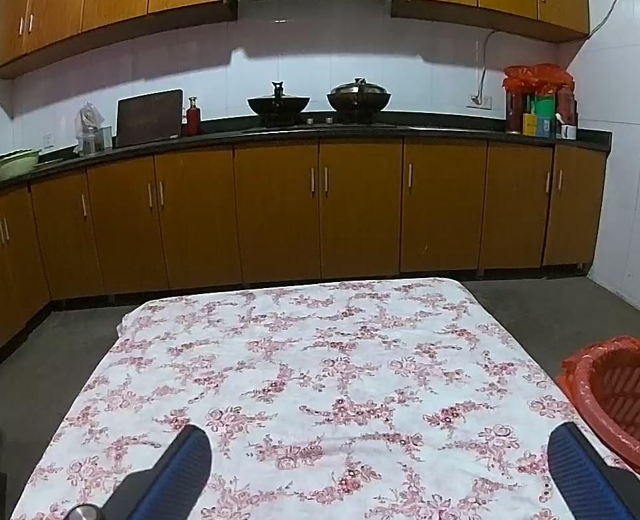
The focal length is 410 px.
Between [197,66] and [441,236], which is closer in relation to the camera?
[441,236]

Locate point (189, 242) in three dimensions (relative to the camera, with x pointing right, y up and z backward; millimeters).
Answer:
(-610, 94, -1852)

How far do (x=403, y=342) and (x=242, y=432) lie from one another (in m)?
0.236

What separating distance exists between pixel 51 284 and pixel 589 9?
3365mm

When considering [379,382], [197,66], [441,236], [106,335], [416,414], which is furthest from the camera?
[197,66]

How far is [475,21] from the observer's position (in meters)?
1.976

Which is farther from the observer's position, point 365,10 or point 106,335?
point 365,10

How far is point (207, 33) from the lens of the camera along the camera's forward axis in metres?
2.061

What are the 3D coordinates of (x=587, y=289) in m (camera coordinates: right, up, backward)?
(1.415, -0.121, -1.852)

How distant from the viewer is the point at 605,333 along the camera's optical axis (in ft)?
4.604

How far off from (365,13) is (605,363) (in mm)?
2280

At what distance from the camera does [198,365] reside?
472mm

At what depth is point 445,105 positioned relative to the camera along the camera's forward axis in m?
2.242

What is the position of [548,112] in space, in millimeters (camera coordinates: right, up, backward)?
(1267, 904, -2007)

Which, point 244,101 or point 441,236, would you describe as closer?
point 441,236

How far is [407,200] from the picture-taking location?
1851mm

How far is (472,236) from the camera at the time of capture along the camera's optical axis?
6.291ft

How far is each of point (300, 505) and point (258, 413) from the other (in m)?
0.126

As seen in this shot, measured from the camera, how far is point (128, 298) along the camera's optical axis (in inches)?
77.98

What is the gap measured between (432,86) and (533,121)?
61.8cm

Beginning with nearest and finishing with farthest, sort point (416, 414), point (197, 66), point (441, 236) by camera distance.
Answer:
1. point (416, 414)
2. point (441, 236)
3. point (197, 66)

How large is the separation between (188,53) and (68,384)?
5.963 feet

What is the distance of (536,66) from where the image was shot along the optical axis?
6.815ft
